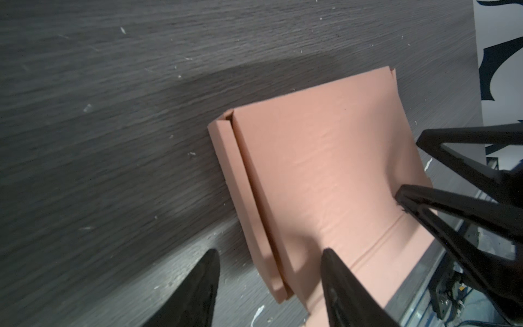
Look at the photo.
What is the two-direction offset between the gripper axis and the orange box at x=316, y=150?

right: 0.029m and up: 0.043m

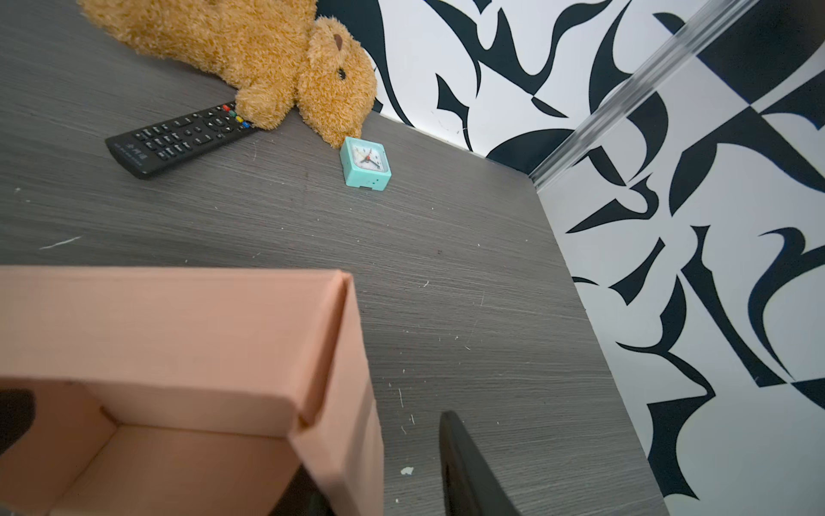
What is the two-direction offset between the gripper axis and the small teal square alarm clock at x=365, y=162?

left: 0.035m and up: 0.023m

